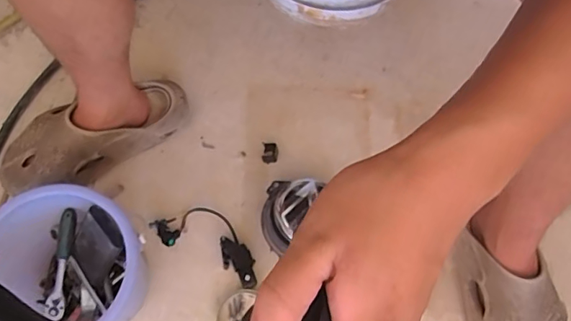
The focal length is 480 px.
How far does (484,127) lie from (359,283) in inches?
3.50

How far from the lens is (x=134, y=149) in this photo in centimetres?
75.4

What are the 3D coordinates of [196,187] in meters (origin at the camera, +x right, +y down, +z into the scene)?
(-0.141, 0.043, 0.760)

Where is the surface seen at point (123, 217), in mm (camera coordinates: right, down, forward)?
(-195, 68, 580)

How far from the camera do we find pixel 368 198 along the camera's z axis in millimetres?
212

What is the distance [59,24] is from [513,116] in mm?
411

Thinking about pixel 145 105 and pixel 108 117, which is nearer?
pixel 108 117

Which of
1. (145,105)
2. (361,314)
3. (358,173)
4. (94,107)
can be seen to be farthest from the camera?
(145,105)

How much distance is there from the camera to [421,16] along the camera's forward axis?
0.94 metres

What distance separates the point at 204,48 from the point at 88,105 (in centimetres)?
28.6

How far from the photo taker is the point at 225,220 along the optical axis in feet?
2.41

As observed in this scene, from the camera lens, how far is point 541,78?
8.56 inches

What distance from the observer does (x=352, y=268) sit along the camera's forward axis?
7.97 inches

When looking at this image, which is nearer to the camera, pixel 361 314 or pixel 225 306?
pixel 361 314

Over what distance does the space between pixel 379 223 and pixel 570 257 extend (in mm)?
679

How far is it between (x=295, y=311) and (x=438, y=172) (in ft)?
0.28

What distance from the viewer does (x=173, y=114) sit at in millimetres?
762

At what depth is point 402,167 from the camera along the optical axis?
0.21m

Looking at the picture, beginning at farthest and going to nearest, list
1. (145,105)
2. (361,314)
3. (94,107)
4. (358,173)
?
(145,105) > (94,107) > (358,173) > (361,314)

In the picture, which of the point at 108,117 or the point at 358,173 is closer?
the point at 358,173

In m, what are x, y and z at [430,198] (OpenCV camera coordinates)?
(0.063, 0.016, 0.210)

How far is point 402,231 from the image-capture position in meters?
0.21

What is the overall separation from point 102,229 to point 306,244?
0.43 meters
